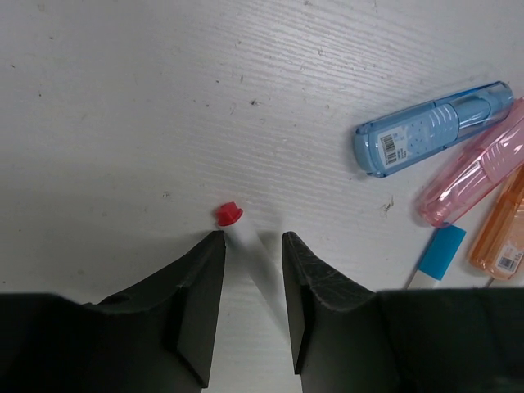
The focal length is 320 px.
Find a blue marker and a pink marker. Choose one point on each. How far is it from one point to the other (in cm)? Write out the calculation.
Blue marker: at (399, 139), depth ≈ 14.6 cm
Pink marker: at (494, 155), depth ≈ 16.1 cm
Difference in the image plane ≈ 5.5 cm
Depth difference = 16.1 - 14.6 = 1.5 cm
Total distance = √(difference in the image plane² + depth difference²) = √(5.5² + 1.5²) = 5.7 cm
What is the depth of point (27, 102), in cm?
12.4
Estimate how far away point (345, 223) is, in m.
0.17
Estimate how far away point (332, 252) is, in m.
0.17
